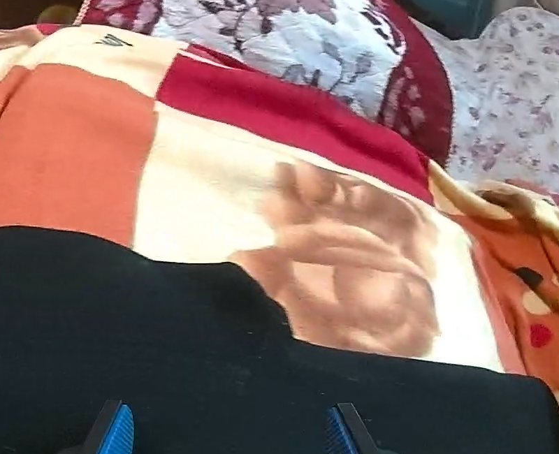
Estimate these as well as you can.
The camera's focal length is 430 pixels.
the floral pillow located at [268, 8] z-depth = 477 millimeters
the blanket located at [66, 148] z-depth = 218 millimeters
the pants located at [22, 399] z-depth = 108 millimeters
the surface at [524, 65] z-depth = 695 millimeters
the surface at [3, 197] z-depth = 181 millimeters
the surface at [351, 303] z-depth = 265 millimeters
